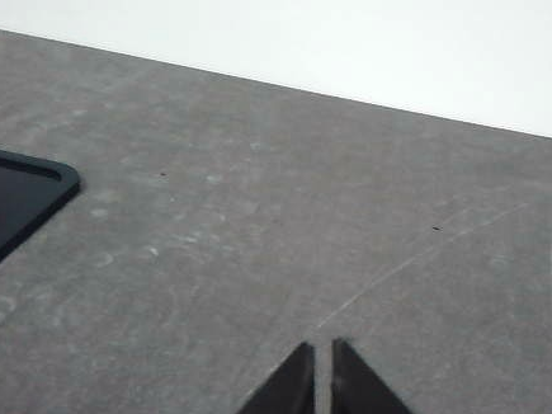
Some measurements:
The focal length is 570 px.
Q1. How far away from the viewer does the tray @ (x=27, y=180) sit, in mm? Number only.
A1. 429

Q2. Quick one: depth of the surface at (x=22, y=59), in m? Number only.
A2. 0.666

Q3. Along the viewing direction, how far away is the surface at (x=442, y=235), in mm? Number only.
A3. 444

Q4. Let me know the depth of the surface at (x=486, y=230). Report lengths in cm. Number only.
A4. 46.2

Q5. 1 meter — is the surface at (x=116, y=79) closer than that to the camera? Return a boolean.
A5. true

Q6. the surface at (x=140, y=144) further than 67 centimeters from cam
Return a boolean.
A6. false

